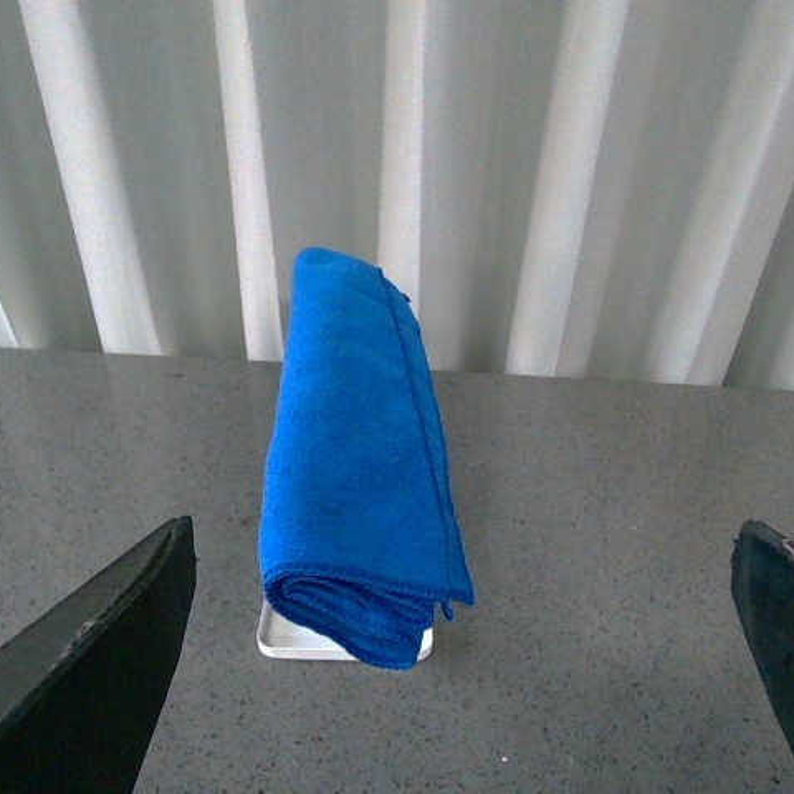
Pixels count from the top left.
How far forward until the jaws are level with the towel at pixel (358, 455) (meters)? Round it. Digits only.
0.20
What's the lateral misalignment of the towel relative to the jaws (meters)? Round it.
0.03 left
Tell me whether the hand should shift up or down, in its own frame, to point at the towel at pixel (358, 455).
down
